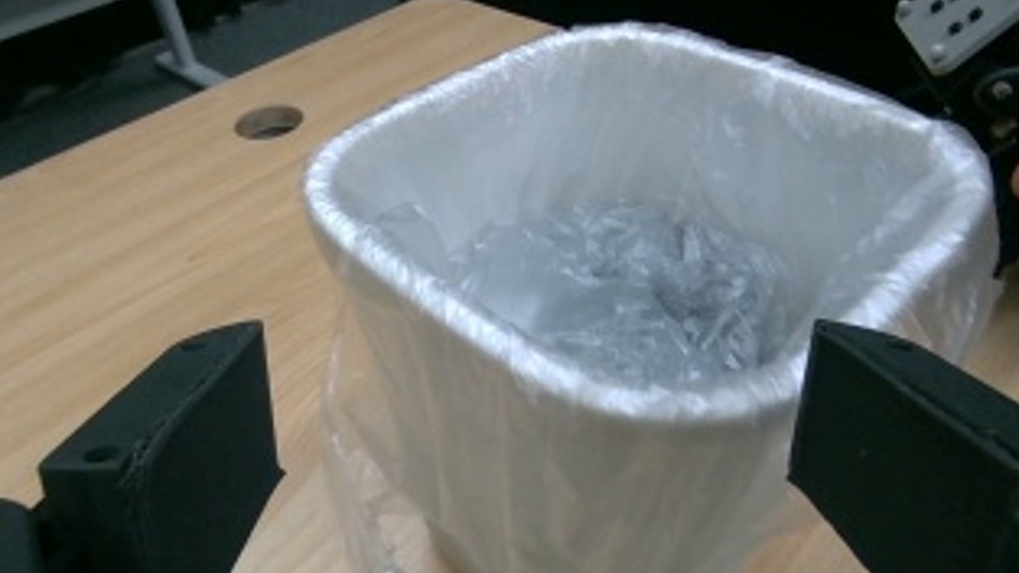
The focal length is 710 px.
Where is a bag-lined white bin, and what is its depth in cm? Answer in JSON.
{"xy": [600, 216], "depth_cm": 22.6}
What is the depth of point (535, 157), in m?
0.215
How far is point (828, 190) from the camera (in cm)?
18.8
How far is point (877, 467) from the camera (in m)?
0.084
